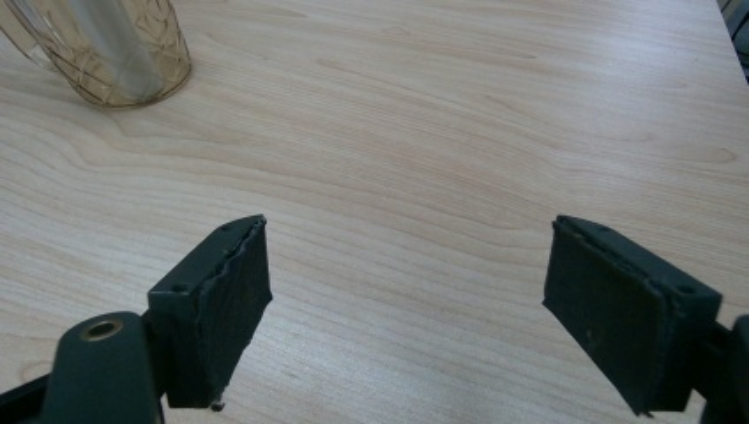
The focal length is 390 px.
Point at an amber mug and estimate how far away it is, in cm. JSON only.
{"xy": [110, 41], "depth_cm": 20.3}
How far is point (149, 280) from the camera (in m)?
0.165
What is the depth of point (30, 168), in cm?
20.3
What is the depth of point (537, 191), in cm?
19.7
